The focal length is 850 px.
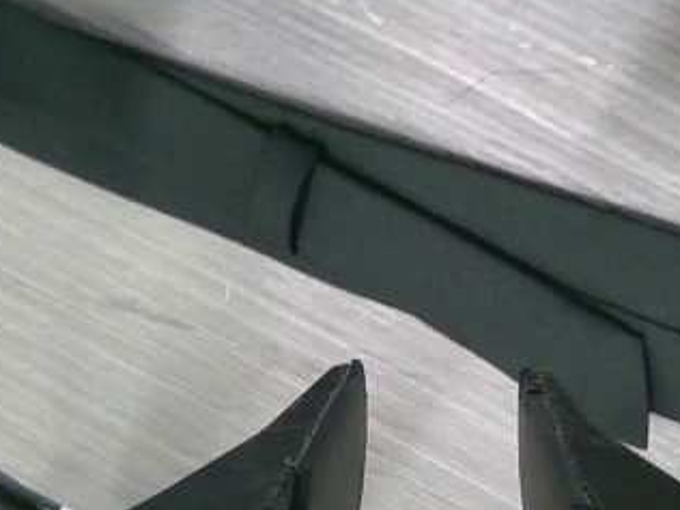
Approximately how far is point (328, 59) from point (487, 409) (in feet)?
0.399

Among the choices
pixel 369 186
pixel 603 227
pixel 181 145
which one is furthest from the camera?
pixel 181 145

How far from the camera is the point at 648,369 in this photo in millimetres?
235

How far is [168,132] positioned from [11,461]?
22.0cm

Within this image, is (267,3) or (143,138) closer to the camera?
(267,3)

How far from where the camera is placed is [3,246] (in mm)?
334

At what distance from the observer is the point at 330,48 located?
233mm

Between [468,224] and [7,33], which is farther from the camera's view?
[7,33]

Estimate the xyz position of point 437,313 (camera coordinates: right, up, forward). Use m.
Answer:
(0.030, -0.018, 0.256)

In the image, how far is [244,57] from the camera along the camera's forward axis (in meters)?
0.246

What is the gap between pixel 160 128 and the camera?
267 mm

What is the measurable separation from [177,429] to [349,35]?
0.609 feet

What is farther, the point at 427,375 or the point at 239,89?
the point at 427,375

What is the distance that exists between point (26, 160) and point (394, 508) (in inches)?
7.08

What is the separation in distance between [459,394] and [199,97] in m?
0.123

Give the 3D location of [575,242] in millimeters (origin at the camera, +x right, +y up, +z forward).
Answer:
(65, 4, 226)

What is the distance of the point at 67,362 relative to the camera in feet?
1.159

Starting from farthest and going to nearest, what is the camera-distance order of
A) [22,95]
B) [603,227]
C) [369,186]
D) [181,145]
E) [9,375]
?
1. [9,375]
2. [22,95]
3. [181,145]
4. [369,186]
5. [603,227]

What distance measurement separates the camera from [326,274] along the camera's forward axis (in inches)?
10.58

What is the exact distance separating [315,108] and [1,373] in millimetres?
211

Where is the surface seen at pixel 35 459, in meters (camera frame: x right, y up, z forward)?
(-0.137, -0.093, 0.400)

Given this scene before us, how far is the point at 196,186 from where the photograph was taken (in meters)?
0.273

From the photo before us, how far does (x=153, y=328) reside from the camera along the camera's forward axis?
320mm
